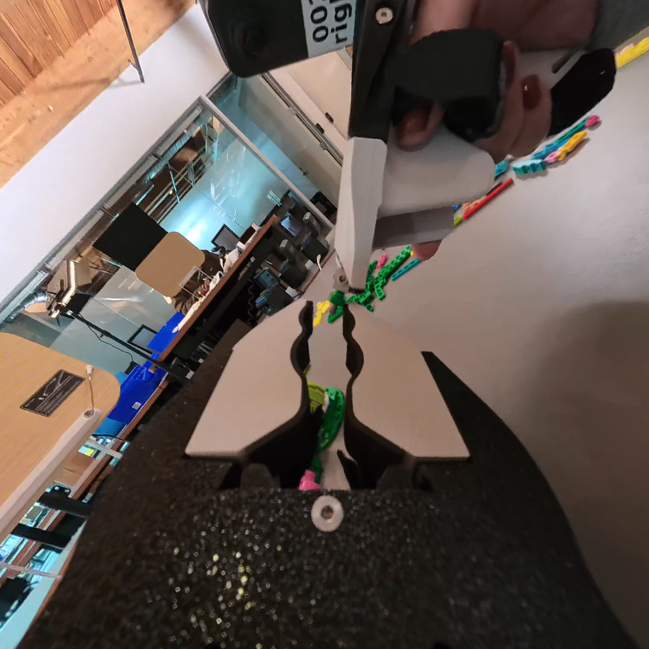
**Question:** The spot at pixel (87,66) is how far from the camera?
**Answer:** 296.0 cm.

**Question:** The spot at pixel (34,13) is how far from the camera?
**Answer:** 244.0 cm.

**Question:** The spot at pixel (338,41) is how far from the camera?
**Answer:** 15.8 cm.

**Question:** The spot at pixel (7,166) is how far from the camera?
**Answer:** 279.7 cm.

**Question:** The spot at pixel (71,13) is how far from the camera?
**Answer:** 268.2 cm.

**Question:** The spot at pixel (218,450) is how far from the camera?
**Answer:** 6.3 cm.

